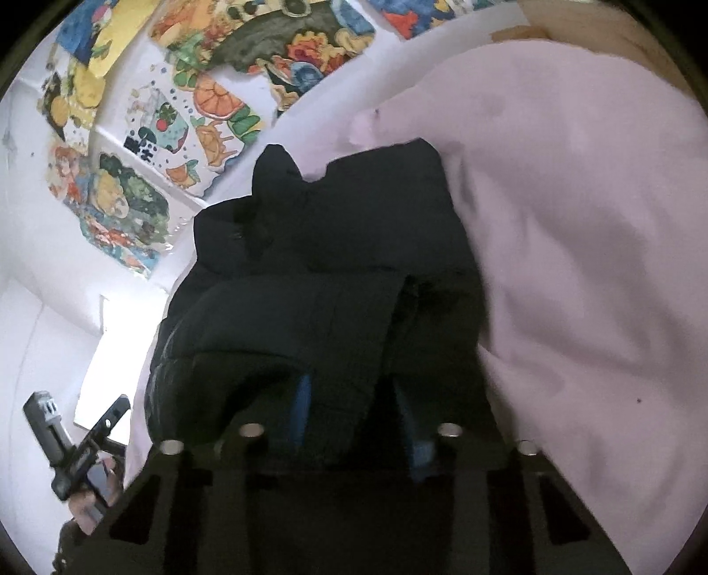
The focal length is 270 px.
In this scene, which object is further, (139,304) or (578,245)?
(139,304)

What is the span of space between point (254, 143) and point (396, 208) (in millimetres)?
422

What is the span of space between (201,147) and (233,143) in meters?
0.076

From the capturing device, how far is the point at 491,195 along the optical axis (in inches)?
5.82

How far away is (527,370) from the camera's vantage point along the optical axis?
11.2cm

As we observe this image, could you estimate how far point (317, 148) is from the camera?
0.371 meters

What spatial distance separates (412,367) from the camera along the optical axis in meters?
0.122

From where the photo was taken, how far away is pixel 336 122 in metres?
0.399

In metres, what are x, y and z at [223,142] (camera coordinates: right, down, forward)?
(-0.253, -0.321, 0.417)

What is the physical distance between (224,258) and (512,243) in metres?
0.344

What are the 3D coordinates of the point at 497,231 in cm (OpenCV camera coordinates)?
(8.7, -4.4, 14.2)

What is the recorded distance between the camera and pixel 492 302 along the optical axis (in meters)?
0.138

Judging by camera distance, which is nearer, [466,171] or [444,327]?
[444,327]

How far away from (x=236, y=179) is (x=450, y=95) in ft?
1.536

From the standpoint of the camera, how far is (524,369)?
11.3 centimetres

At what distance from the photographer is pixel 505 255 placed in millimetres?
136

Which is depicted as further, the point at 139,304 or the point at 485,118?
the point at 139,304

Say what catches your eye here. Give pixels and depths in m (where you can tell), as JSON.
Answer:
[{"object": "garment", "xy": [354, 220]}, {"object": "pink sheet", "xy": [575, 230], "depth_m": 0.097}]
